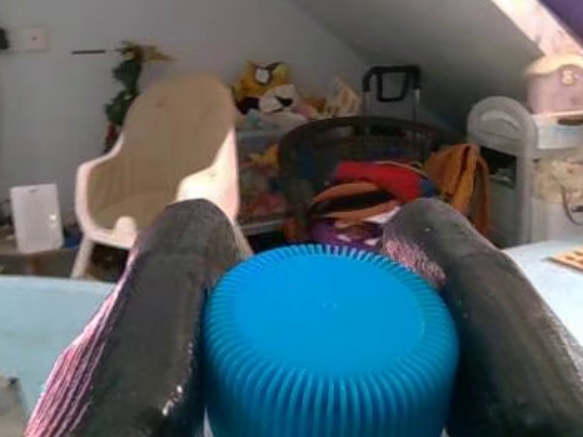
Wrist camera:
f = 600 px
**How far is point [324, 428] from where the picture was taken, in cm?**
6.2 centimetres

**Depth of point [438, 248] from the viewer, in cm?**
8.5 centimetres

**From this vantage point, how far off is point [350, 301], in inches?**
2.8 inches

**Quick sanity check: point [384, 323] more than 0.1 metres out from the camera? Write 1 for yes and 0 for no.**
0

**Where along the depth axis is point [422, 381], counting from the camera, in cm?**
6.4 centimetres

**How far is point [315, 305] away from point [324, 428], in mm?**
14 millimetres

